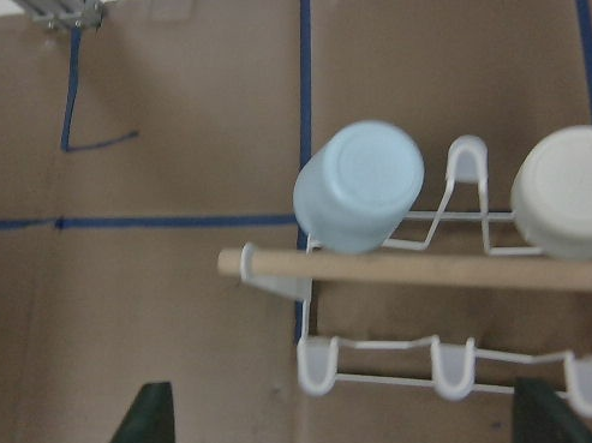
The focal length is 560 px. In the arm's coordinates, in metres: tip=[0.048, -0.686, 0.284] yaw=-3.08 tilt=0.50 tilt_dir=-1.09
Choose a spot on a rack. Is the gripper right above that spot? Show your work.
Rack: at (453, 372)
Where the gripper would land: (401, 388)
Error right in the picture ≈ 0.035 m
Error up in the picture ≈ 0.008 m
Picture right, in the arm's axes = (cos(yaw), sin(yaw)) = (cos(-3.08), sin(-3.08)) = (-0.998, -0.062)
Picture up, in the arm's axes = (-sin(yaw), cos(yaw)) = (0.062, -0.998)
Move = error right × picture right + error up × picture up = 0.035 × (-0.998, -0.062) + 0.008 × (0.062, -0.998) = (-0.034, -0.010) m
Target = tip + move = (0.048, -0.686) + (-0.034, -0.010) = (0.014, -0.696) m
Length of the move = √((-0.034)² + (-0.010)²) = 0.035 m
Lined up (within 0.02 m)? 0.035 ≥ 0.02, so no
